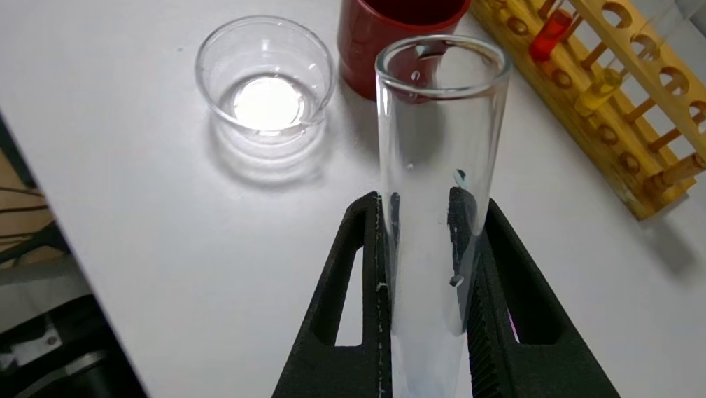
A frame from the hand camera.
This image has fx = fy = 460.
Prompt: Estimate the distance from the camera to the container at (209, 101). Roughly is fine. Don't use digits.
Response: Two hundred ninety-seven millimetres

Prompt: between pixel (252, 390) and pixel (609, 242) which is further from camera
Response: Pixel (609, 242)

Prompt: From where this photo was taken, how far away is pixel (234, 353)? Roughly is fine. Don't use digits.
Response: Two hundred seventy-two millimetres

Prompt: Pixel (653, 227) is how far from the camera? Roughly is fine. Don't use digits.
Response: Three hundred forty-eight millimetres

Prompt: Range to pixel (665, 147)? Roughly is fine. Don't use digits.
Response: Three hundred sixty-four millimetres

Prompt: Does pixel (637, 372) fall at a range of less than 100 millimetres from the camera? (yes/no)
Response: No

